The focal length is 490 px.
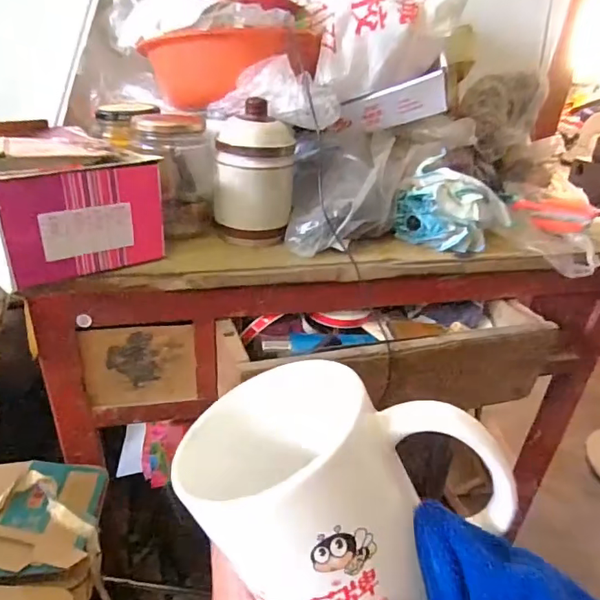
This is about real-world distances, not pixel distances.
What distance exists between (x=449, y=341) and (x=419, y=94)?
0.327m

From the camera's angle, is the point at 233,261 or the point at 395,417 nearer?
the point at 395,417

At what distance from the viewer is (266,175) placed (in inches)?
22.96

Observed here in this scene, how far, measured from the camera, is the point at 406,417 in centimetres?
17.9

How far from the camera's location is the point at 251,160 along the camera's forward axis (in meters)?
0.578

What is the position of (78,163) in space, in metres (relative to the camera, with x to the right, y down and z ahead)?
(-0.211, -0.127, 0.473)

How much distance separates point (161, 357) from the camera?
1.944 feet

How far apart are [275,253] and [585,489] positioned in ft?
4.452

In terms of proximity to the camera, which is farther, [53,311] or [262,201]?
[262,201]

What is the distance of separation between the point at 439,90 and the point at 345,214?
227 mm

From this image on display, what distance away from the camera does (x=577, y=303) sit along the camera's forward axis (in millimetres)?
760

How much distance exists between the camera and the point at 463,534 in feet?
0.577

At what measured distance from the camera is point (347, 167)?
63.0cm

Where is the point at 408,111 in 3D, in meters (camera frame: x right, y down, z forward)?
(0.141, -0.245, 0.683)

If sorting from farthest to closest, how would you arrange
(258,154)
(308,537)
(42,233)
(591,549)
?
(591,549) > (258,154) > (42,233) > (308,537)

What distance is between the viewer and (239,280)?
0.555m

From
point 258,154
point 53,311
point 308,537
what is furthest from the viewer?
point 258,154

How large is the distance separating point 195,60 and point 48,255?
35.2 centimetres

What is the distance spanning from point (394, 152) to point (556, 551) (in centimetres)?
141.7

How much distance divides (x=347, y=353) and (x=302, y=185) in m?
0.254

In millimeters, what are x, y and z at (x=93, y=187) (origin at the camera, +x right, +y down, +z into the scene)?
(-199, -106, 478)

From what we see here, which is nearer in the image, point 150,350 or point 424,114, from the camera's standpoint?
point 150,350

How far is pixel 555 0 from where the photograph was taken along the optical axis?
103.0 centimetres
